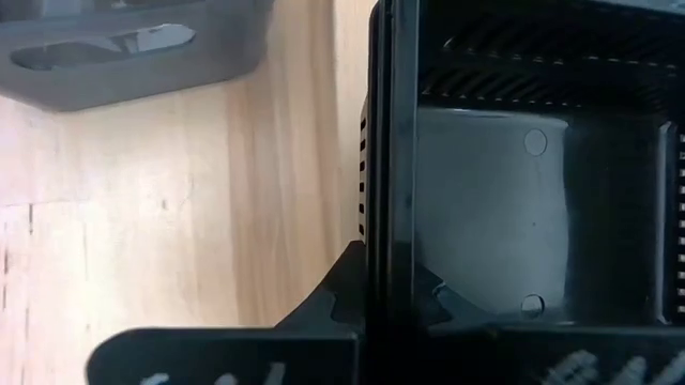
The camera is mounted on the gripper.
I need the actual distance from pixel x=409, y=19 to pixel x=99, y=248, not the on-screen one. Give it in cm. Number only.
18.0
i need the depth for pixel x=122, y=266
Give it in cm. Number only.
17.5
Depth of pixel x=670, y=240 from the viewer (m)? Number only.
0.176
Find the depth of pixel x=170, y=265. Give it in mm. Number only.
179
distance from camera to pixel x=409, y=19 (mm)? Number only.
80
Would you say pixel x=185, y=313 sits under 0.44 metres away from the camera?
yes
